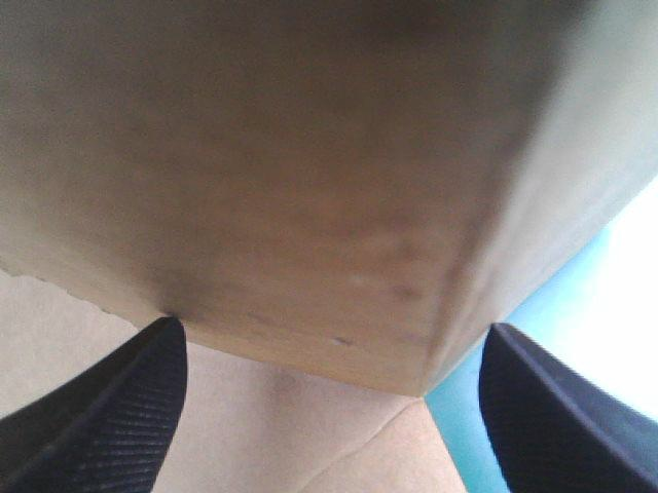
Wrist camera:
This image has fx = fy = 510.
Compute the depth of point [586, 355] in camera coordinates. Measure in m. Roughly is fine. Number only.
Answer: 0.17
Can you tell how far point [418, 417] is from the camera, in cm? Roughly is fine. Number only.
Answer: 17
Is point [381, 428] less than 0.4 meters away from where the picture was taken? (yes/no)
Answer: Yes
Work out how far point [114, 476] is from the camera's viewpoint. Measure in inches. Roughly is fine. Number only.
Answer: 3
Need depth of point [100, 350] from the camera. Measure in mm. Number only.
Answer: 205
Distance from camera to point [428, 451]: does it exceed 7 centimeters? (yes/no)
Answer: Yes
